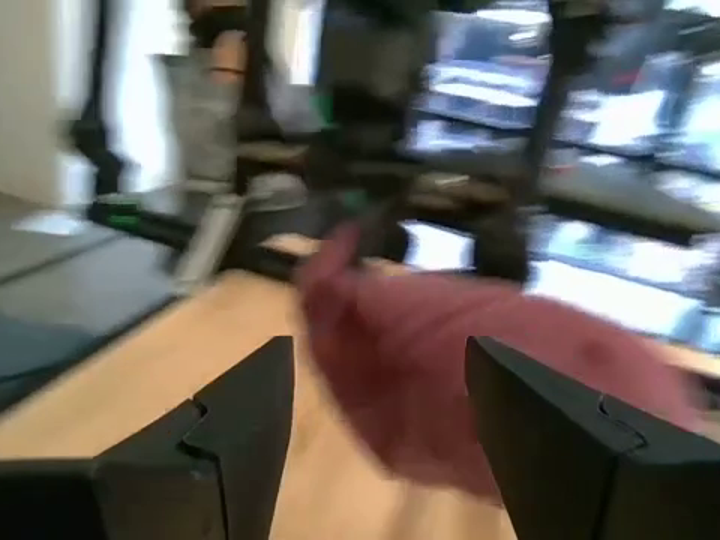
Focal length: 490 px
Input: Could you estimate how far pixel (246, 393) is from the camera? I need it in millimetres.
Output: 74mm
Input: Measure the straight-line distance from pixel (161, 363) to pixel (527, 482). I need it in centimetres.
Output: 47.0cm
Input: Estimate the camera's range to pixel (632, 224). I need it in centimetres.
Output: 98.6cm
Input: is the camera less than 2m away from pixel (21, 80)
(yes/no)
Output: No
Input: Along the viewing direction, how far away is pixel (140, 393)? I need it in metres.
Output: 0.440m
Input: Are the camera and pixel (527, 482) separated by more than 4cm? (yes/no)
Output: Yes
